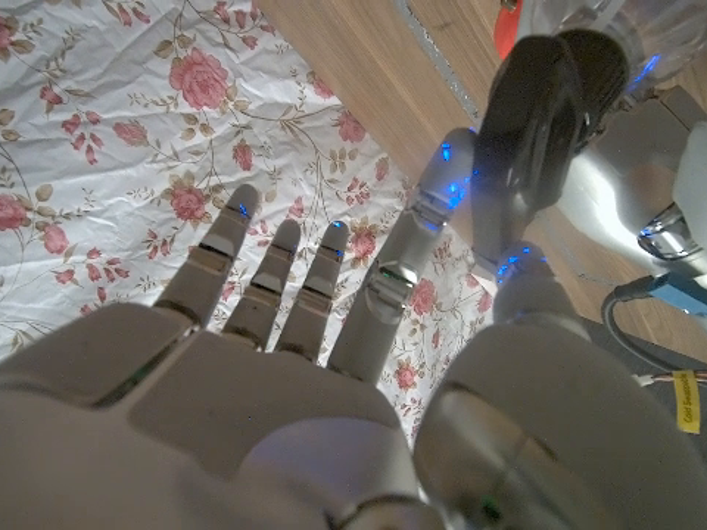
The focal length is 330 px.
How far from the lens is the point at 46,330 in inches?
18.63

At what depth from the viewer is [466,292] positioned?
83.9 centimetres

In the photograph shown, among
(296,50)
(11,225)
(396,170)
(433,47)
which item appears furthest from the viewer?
(396,170)

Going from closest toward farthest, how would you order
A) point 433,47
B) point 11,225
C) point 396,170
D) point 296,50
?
1. point 433,47
2. point 11,225
3. point 296,50
4. point 396,170

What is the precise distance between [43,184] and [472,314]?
2.882ft

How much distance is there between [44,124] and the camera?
423 millimetres

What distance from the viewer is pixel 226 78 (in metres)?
0.517

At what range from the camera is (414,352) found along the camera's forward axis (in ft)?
2.472

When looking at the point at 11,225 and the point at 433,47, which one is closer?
the point at 433,47

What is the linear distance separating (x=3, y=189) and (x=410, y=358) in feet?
2.443

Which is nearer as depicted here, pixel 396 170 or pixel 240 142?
pixel 240 142

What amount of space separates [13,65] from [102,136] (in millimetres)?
115

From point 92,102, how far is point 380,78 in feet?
1.338

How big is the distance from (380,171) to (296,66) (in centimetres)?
22.9

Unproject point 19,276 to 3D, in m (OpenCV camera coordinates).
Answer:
(-0.484, 0.015, 0.441)

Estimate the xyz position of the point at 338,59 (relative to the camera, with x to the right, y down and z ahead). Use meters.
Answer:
(-0.025, -0.285, 0.506)

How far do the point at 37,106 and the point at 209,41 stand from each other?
0.248 meters

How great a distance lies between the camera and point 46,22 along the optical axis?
0.409m

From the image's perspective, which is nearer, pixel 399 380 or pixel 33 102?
pixel 33 102

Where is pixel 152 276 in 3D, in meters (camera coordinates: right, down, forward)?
(-0.331, 0.017, 0.517)

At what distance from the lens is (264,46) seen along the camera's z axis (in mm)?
532

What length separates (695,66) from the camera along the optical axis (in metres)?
0.260

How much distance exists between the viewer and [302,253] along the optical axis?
616 millimetres
